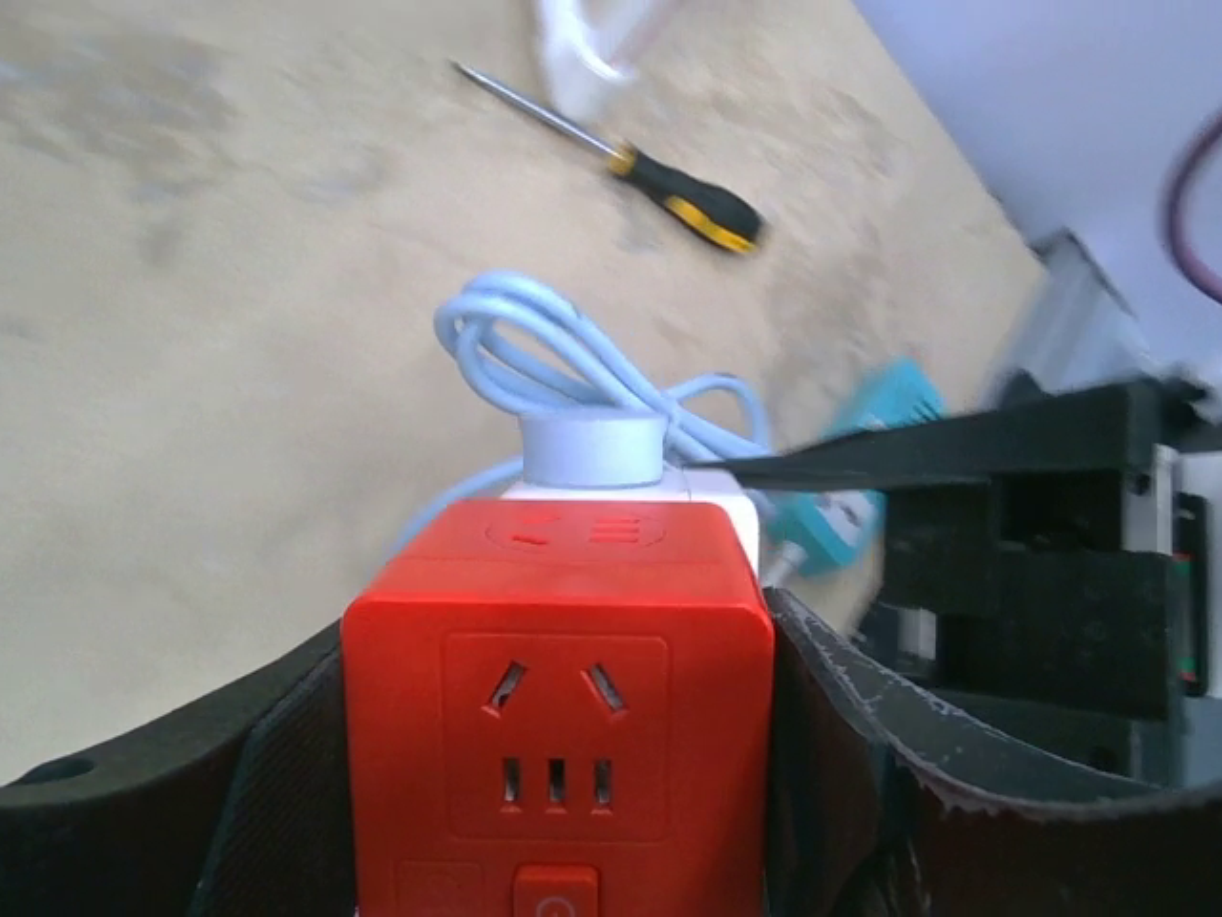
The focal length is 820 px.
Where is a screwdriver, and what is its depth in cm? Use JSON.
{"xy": [713, 211], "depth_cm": 47.4}
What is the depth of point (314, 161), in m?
0.379
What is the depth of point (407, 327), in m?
0.382
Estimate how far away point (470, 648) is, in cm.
10.4
